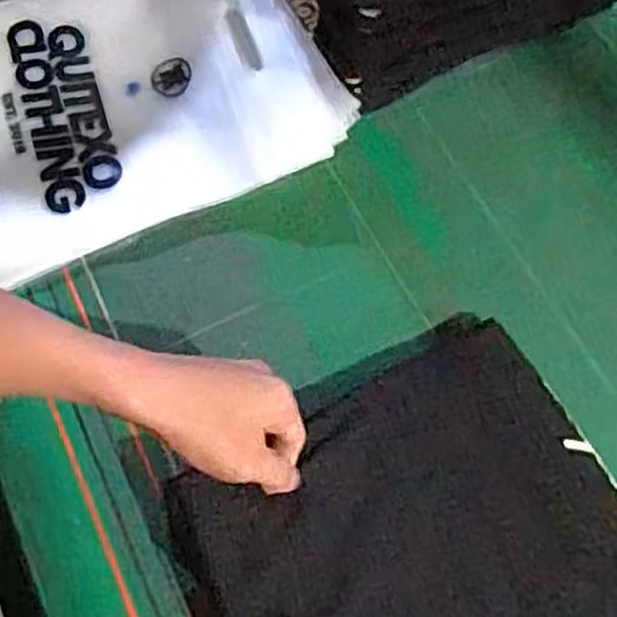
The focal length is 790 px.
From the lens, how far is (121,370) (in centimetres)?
43.9

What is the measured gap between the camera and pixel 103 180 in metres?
0.619

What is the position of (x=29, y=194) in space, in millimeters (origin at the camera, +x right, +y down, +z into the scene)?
(-230, -93, 613)

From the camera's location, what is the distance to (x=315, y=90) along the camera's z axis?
0.632m

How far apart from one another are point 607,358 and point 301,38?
0.339 meters

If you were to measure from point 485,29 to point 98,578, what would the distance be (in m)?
0.508

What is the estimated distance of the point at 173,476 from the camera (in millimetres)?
558

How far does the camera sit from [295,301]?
2.012 feet

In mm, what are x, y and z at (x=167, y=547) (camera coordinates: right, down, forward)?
(-99, 161, 552)

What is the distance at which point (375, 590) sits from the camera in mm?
534

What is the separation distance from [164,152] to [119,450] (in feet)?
0.785

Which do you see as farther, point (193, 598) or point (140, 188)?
point (140, 188)

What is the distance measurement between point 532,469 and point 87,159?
40.1 cm

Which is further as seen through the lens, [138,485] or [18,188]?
[18,188]

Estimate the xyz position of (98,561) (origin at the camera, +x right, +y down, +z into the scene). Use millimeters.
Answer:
(-149, 174, 555)

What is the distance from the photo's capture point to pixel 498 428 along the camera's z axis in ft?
1.869

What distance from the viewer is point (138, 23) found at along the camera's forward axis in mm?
660

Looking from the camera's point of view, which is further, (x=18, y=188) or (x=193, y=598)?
(x=18, y=188)

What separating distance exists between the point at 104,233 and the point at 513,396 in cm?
32.3

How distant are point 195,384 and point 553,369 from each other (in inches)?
11.54

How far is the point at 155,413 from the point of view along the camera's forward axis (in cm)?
44.5
